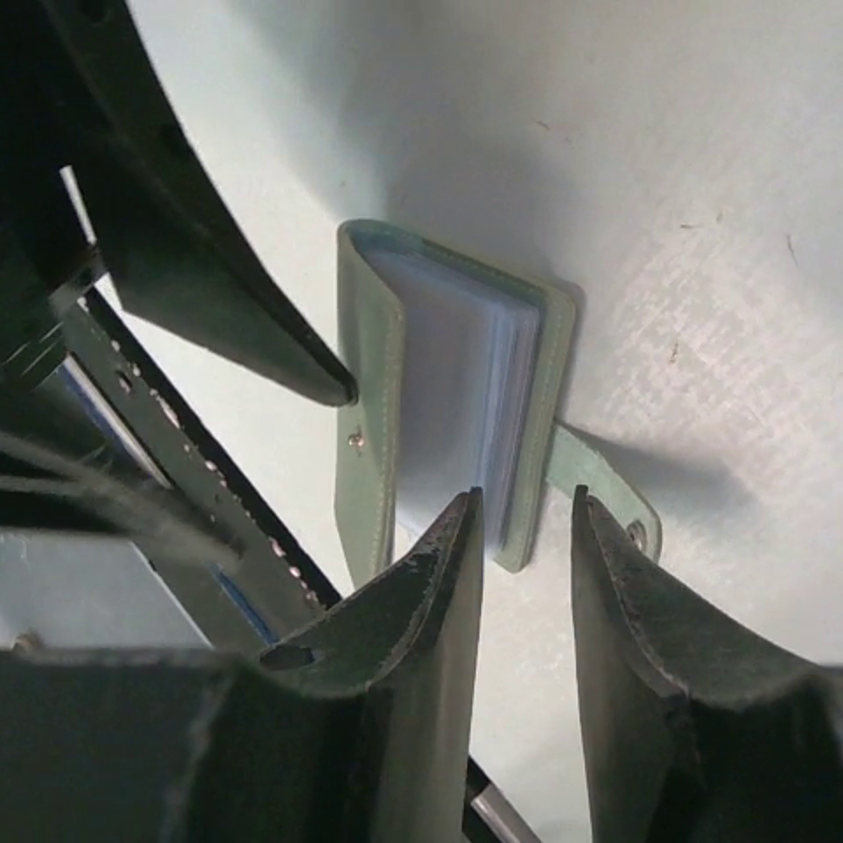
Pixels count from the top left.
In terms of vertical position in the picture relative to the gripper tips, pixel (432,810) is further down.
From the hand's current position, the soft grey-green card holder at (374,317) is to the left.
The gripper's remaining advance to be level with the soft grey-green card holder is 0.077 m.
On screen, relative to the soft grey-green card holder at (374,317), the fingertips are lower.
